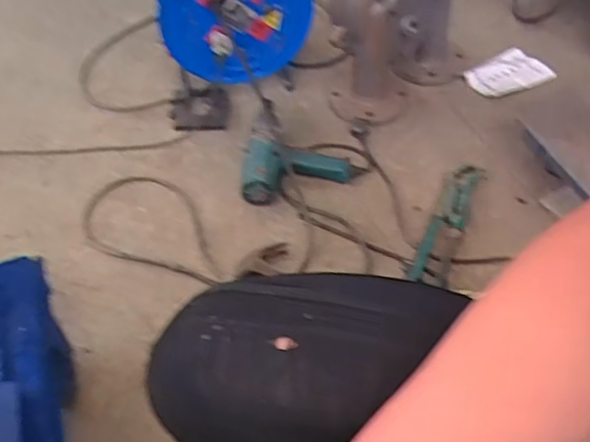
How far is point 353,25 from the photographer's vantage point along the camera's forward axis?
3.684ft

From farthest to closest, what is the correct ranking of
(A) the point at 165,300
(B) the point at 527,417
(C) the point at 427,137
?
(C) the point at 427,137, (A) the point at 165,300, (B) the point at 527,417

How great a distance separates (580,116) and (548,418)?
0.950m

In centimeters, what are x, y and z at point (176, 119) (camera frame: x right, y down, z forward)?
(-25.2, -21.7, 125.2)

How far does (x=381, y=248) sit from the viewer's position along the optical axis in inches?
40.25

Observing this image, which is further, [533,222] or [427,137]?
[427,137]

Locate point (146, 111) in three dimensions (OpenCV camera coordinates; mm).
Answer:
(-320, -239, 1274)

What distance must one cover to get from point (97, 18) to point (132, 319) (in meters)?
1.031

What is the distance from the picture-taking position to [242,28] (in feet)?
3.798

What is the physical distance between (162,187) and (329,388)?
2.669 ft

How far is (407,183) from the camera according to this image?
111.9cm

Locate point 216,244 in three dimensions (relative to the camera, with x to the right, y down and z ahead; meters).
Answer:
(-0.138, 0.041, 1.037)

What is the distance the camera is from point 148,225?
1.069m

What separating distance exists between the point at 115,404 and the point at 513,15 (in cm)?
124.3

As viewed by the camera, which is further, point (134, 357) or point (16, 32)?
point (16, 32)

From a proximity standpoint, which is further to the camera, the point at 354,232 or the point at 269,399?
the point at 354,232

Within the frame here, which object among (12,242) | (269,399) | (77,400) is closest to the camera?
(269,399)

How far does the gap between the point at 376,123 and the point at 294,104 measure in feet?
0.690

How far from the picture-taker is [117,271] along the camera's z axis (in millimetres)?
1005

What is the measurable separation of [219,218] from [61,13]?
0.986 meters

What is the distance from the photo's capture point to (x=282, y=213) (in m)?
1.065

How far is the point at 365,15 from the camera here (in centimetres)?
111.3

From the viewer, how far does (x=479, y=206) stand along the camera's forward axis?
41.52 inches
